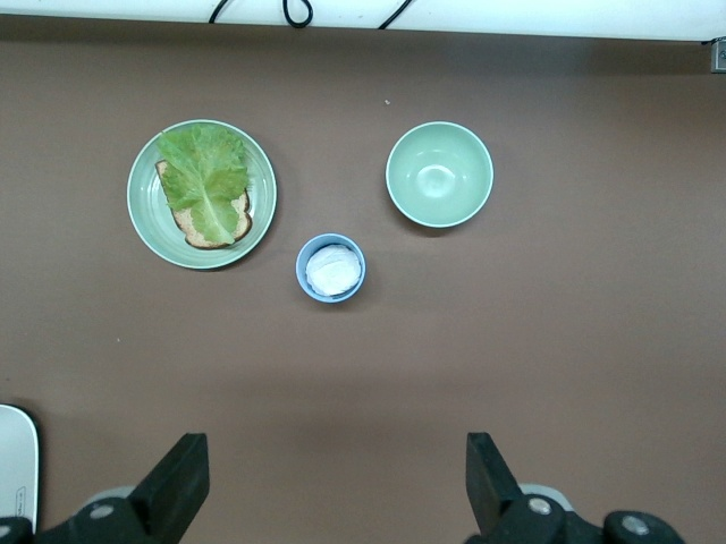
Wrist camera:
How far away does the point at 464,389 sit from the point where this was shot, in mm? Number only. 604
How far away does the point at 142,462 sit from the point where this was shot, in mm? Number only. 602
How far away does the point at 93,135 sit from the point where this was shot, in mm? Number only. 610
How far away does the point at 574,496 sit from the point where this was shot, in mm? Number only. 601
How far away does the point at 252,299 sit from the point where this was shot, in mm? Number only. 606
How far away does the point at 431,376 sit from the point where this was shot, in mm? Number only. 604
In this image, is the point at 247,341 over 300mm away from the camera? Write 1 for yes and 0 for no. 1
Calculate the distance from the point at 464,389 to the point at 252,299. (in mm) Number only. 317
